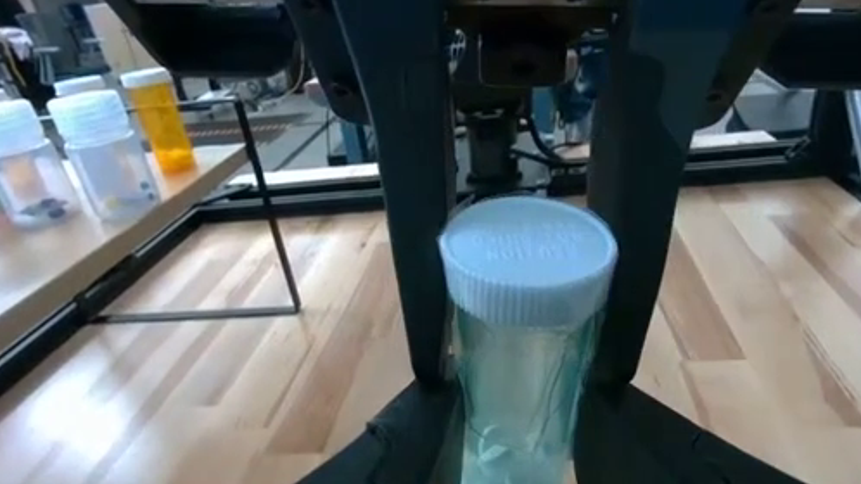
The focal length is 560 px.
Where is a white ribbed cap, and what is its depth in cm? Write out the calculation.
Location: (526, 246)
Edge pixels: (445, 261), (614, 261)
Size in pixels = 614 - 445 = 169 px
Real size ≈ 2.5 cm
Depth = focal length × real size / size in pixels = 560 × 2.5 / 169 = 8.3 cm
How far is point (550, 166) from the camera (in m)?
0.638
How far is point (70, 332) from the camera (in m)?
0.489
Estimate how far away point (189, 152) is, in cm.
37.2
